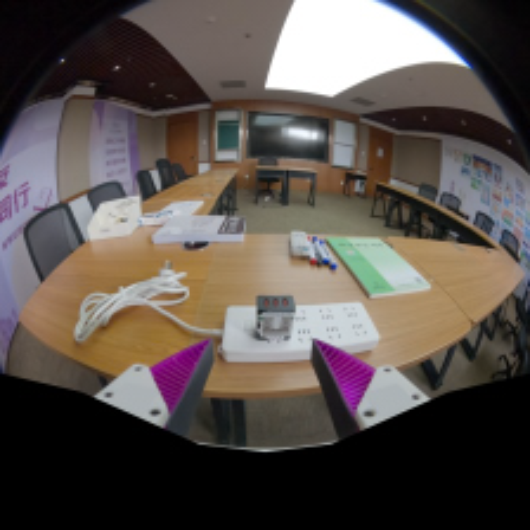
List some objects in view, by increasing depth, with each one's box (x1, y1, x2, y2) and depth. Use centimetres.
1. white power strip: [222, 303, 379, 362]; 27.4 cm
2. wooden desk: [21, 173, 516, 400]; 29.6 cm
3. green book: [327, 237, 431, 298]; 46.3 cm
4. thick white book: [151, 215, 246, 244]; 61.7 cm
5. black office chair: [88, 182, 125, 211]; 121.8 cm
6. black office chair: [137, 170, 156, 201]; 169.2 cm
7. black office chair: [156, 159, 177, 189]; 239.7 cm
8. black office chair: [173, 163, 192, 182]; 308.7 cm
9. black office chair: [407, 182, 438, 237]; 323.0 cm
10. wooden desk: [256, 166, 317, 206]; 382.6 cm
11. black office chair: [256, 156, 284, 203]; 385.9 cm
12. wooden door: [168, 111, 199, 175]; 454.0 cm
13. large black screen: [246, 111, 329, 161]; 488.9 cm
14. wooden door: [364, 128, 393, 196]; 508.6 cm

